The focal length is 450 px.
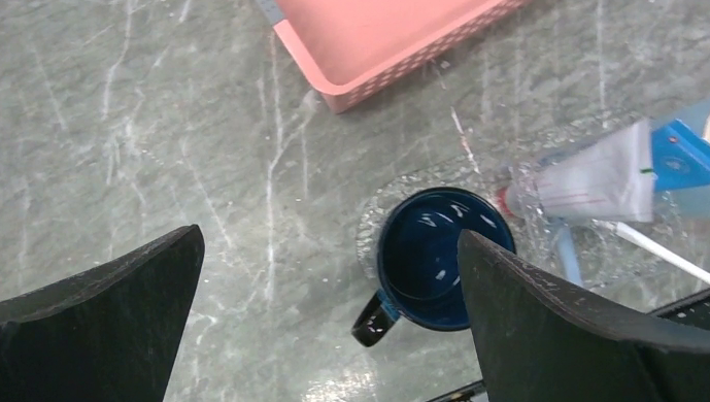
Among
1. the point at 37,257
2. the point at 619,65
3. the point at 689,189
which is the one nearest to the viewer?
the point at 689,189

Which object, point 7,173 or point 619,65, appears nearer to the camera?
point 7,173

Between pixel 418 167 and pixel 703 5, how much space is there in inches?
12.00

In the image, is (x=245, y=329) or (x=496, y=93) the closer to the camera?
(x=245, y=329)

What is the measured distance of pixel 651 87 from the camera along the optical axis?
391 mm

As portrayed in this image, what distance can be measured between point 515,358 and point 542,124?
12.81 inches

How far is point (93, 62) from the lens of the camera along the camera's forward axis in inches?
14.40

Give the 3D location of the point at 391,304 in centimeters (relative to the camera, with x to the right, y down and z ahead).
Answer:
(2.2, 6.4, 28.0)

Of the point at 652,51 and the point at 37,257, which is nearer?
the point at 37,257

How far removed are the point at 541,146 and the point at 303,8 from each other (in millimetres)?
237

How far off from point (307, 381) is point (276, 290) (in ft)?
0.249

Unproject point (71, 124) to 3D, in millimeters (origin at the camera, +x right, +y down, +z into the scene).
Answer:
(-235, -64, 360)

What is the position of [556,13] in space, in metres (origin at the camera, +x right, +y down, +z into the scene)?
(0.180, -0.167, 0.392)

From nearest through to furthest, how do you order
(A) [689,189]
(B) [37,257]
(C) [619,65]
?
(A) [689,189], (B) [37,257], (C) [619,65]

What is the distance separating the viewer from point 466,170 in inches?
14.78

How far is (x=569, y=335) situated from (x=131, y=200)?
14.07 inches

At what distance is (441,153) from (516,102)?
8.1cm

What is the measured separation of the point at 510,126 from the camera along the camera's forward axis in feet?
1.250

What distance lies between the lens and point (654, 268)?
378 millimetres

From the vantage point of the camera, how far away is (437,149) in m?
0.376

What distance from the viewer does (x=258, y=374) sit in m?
0.353

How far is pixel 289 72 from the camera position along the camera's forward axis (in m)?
0.374

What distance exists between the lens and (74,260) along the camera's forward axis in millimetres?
352
